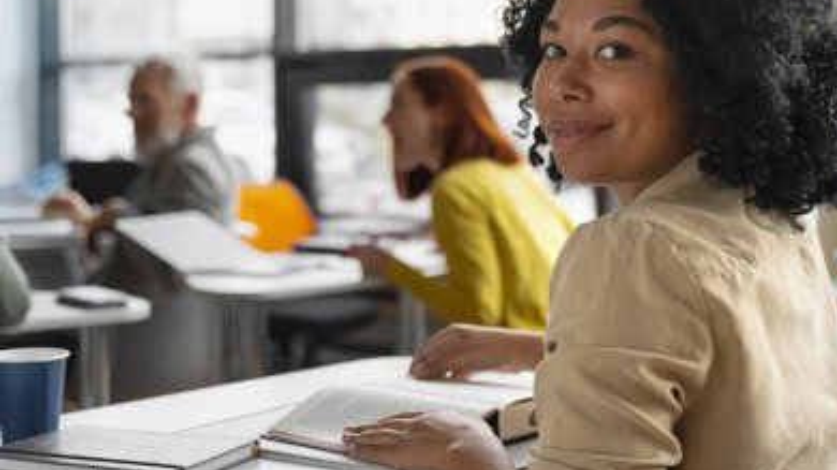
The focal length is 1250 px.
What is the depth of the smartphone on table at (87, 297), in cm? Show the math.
Edge pixels: (56, 297), (127, 297)
Real size: about 17.9 cm
Apparent size = 127 - 56 = 71 px
Depth = focal length * real size / apparent size = 1250 * 17.9 / 71 = 315.1 cm
